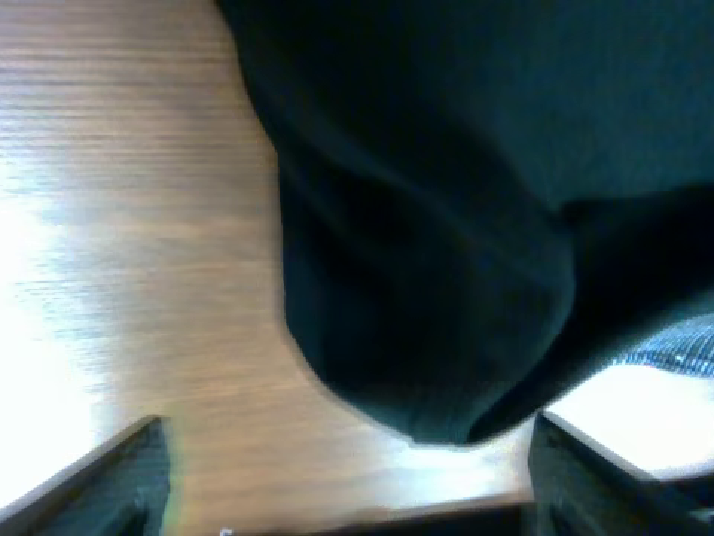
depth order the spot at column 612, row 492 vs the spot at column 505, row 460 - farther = The spot at column 505, row 460.
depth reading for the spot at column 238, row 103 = 99 mm.
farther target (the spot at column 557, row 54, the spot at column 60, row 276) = The spot at column 60, row 276.
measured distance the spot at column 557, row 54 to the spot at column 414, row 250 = 51 mm.
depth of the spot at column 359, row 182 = 108 mm.
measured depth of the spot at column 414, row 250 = 119 mm.
